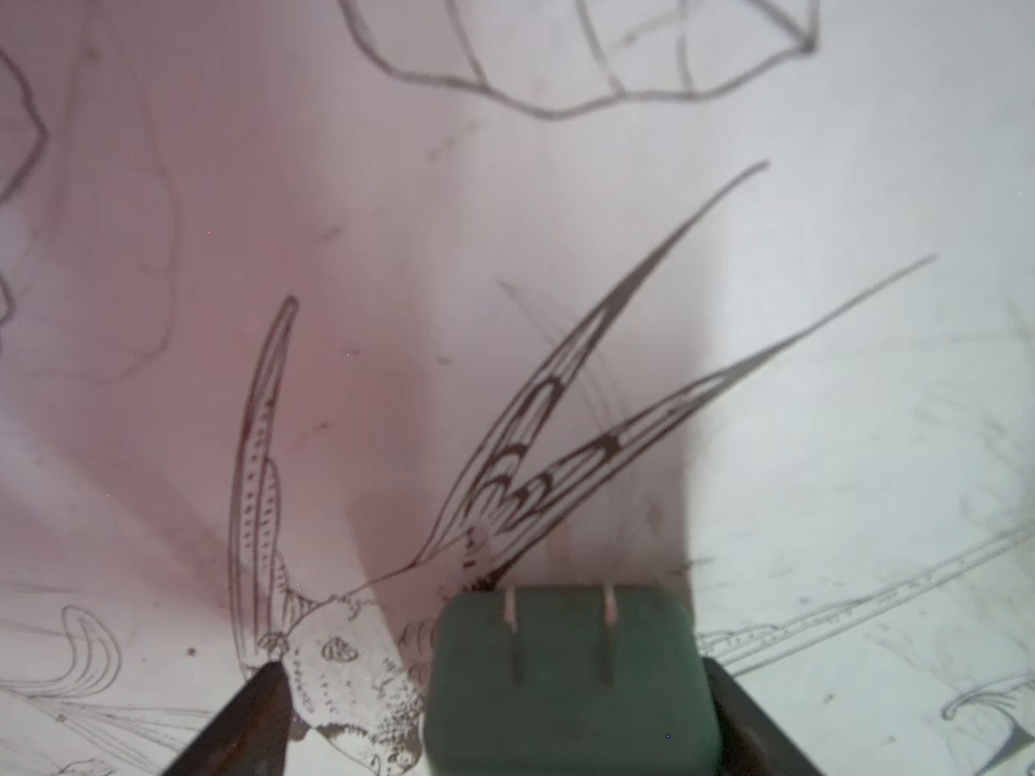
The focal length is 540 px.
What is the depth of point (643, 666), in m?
0.081
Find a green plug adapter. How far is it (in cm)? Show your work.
Position in the image: (571, 717)
Edges: (424, 730), (718, 730)
Apparent size = 718 - 424 = 294 px
Physical size ~ 4.2 cm
Depth = focal length * physical size / apparent size = 540 * 4.2 / 294 = 7.7 cm
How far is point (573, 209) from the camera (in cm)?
6.0
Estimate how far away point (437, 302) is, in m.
0.067
